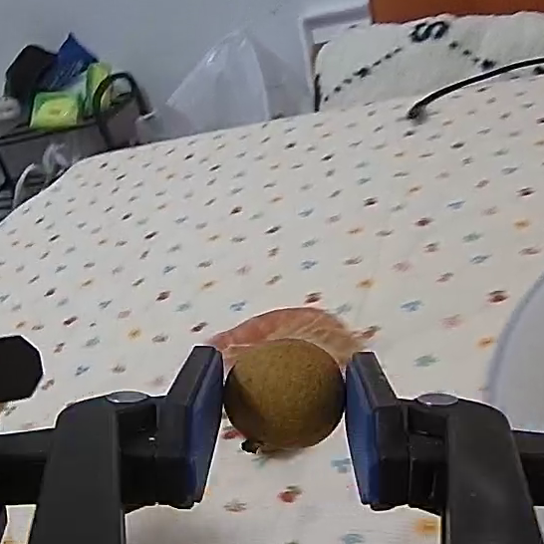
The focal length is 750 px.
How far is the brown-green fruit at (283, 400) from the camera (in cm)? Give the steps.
True span ≈ 2.0 cm
Edge pixels: (283, 340), (283, 449)
Apparent span = 449 − 340 = 109 px
Distance from the camera = focal length × true span / apparent span = 750 × 2.0 / 109 = 13.8 cm
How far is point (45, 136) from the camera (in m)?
1.947
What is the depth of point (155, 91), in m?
2.040
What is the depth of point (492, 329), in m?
0.290
